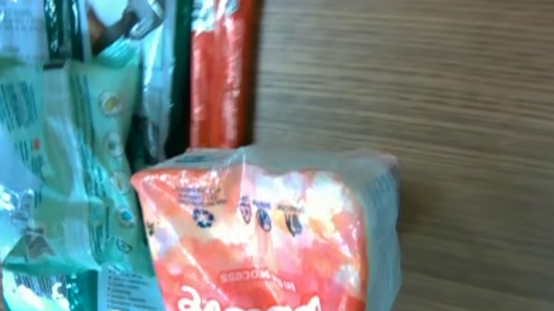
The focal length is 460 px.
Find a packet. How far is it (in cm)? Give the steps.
Location: (218, 89)
Edge pixels: (193, 54), (254, 55)
Size in pixels = √((254 - 193)² + (55 - 54)²) = 61 px
Actual size ≈ 3.0 cm
Distance = focal length × actual size / size in pixels = 460 × 3.0 / 61 = 22.6 cm
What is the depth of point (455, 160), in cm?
21.2
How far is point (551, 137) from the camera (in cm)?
19.9
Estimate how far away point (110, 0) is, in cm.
22.3
